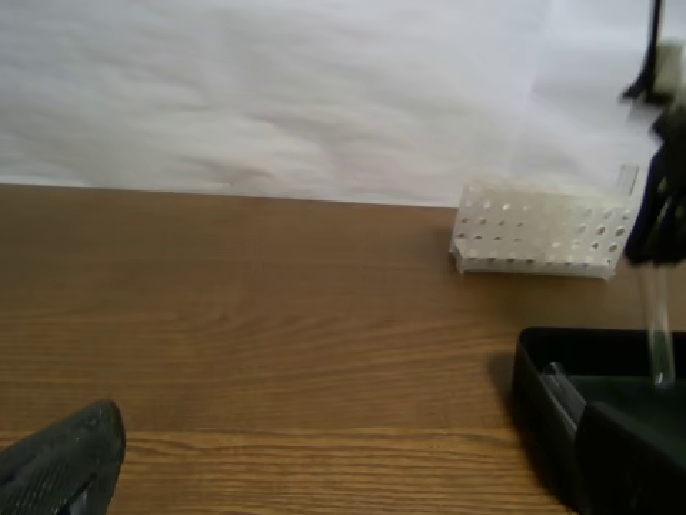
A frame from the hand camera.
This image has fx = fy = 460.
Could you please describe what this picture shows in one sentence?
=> A brown wooden table against a white backdrop holds a white perforated rack and a black tray, with a dark gripper holding a clear tube over the tray at the right.
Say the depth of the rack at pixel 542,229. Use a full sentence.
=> The rack at pixel 542,229 lies at roughly 19.1 inches from the camera.
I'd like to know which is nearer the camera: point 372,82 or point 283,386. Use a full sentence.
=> Looking at point 372,82 and point 283,386, what sits nearer the lens is point 283,386.
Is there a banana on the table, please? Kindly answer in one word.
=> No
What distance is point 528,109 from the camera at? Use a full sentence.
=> Point 528,109 appears at a camera distance of 23.5 inches.
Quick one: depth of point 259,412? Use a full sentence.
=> Looking through the camera, point 259,412 is about 12.4 inches away.
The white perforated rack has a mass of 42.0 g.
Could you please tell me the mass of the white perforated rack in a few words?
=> 42.0 g
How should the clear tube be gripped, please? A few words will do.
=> Gently, without squeezing too hard.
